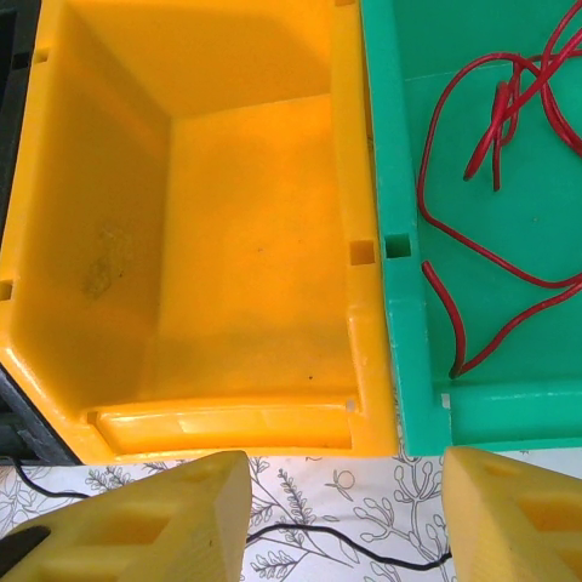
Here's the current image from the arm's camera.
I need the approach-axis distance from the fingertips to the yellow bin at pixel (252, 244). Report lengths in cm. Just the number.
13.8
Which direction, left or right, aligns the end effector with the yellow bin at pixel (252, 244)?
left
